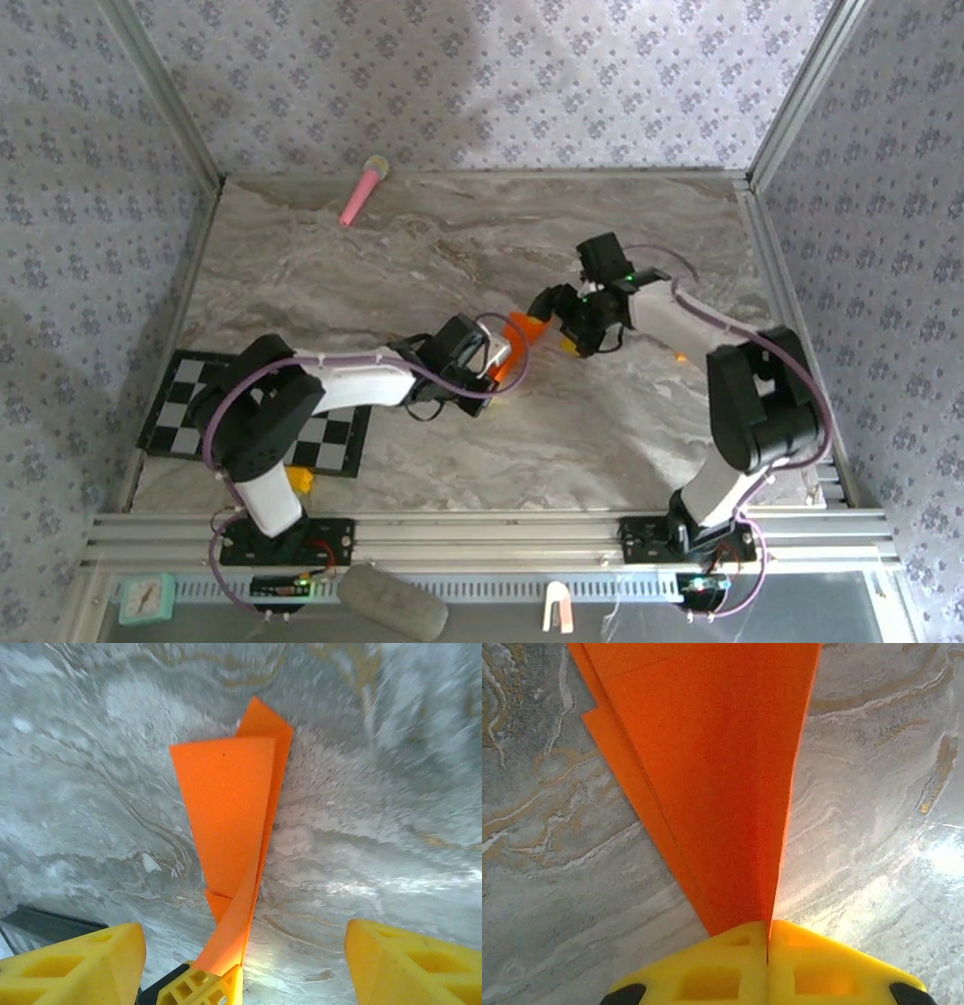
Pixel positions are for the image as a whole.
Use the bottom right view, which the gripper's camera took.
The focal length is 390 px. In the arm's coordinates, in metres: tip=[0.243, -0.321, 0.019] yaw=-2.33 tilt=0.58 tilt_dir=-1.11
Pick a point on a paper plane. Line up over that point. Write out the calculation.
Paper plane: pixel (720, 747)
Spot straight below the gripper: (762, 941)
Offset right in the picture ≈ -0.012 m
Offset up in the picture ≈ 0.047 m
Picture right, in the arm's axes = (cos(yaw), sin(yaw)) = (cos(-2.33), sin(-2.33)) = (-0.688, -0.725)
Picture up, in the arm's axes = (-sin(yaw), cos(yaw)) = (0.725, -0.688)
Move = offset right × picture right + offset up × picture up = -0.012 × (-0.688, -0.725) + 0.047 × (0.725, -0.688) = (0.042, -0.024) m
Goal = tip + move = (0.243, -0.321) + (0.042, -0.024) = (0.285, -0.345) m
Length of the move = √(0.042² + (-0.024)²) = 0.048 m
Lined up before the move (within 0.02 m)? 0.048 ≥ 0.02, so no
